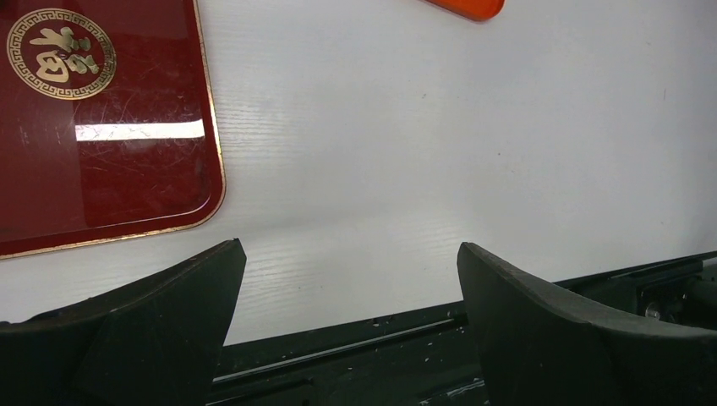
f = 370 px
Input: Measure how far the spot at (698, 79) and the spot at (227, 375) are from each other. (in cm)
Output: Roughly 64.4 centimetres.
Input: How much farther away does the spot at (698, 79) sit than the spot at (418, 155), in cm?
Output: Roughly 14.4 centimetres.
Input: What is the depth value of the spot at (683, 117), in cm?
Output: Roughly 46.5 centimetres.
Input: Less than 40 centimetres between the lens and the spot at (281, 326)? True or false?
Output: True.
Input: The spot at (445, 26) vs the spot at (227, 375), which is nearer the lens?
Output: The spot at (227, 375).
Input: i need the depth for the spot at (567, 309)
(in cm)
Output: Roughly 8.0 centimetres.
